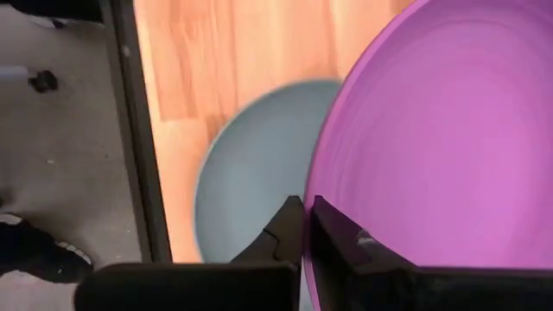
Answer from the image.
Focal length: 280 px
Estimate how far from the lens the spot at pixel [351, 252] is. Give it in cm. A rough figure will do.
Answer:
6
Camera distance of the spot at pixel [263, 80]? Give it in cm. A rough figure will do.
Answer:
21
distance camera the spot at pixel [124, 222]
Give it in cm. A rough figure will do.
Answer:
84
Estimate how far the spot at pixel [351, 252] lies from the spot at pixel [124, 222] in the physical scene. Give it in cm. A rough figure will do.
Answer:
94
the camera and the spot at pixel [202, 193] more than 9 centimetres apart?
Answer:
yes
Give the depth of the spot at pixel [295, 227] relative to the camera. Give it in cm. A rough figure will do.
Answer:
8
